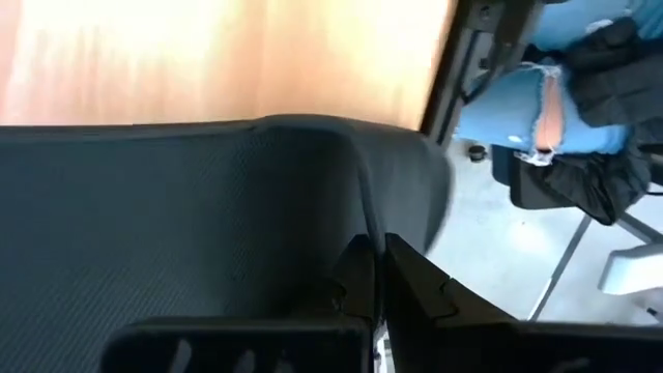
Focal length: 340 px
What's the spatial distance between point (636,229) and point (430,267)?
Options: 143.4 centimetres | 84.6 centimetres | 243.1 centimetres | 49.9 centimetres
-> 84.6 centimetres
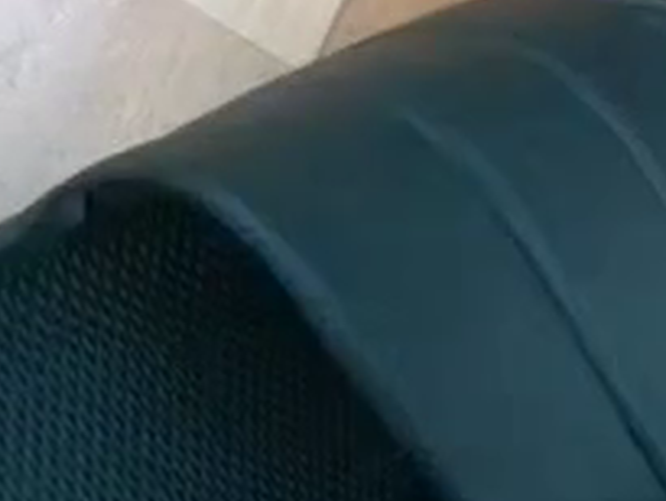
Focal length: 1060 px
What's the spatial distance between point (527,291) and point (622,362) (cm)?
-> 1.4 centimetres
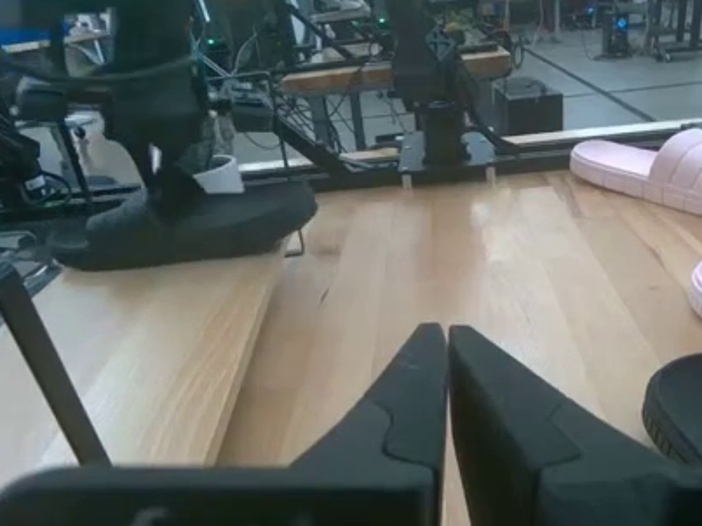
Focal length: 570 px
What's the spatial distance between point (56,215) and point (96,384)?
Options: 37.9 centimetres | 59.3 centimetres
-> 59.3 centimetres
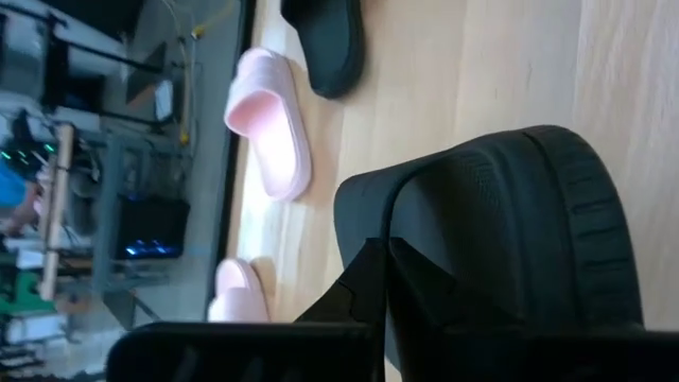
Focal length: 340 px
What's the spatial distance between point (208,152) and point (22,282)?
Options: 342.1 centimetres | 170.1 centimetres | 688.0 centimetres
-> 170.1 centimetres
